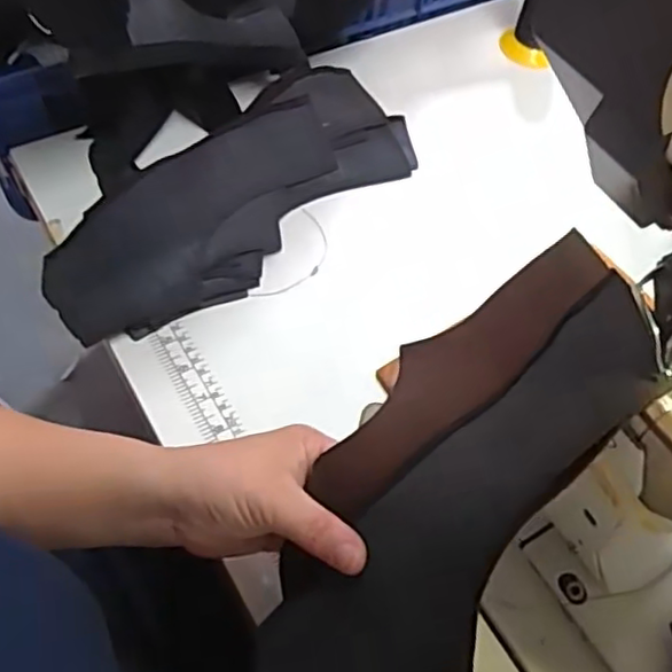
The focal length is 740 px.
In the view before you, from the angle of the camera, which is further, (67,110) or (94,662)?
(67,110)

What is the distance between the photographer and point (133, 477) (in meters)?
0.38

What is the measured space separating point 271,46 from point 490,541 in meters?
0.45

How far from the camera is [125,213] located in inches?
20.39

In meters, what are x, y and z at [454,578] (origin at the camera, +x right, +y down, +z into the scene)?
(0.052, 0.106, 0.323)

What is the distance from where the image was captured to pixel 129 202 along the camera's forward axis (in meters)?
0.52

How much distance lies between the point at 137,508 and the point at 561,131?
0.51m

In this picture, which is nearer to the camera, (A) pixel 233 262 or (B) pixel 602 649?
(B) pixel 602 649

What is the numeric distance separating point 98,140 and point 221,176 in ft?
0.45

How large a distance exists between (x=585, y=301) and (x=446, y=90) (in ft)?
1.35

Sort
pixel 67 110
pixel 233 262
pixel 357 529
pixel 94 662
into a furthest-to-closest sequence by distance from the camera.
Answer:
pixel 67 110 > pixel 233 262 > pixel 357 529 > pixel 94 662

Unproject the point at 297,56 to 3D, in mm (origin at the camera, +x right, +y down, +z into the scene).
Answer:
(-32, -235, 623)

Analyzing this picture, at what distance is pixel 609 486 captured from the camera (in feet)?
1.11

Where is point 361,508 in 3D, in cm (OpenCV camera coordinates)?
(1.2, 8.3, 35.6)

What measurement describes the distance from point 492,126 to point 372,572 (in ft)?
1.52

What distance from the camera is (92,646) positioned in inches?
11.98

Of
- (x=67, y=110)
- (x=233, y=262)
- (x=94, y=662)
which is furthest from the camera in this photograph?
(x=67, y=110)

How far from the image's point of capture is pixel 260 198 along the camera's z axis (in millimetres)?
552

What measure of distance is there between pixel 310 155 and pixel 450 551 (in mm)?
355

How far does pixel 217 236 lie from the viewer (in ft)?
1.71

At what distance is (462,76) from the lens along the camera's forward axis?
688 millimetres

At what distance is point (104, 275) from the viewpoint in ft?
1.66

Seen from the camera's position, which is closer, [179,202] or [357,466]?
[357,466]
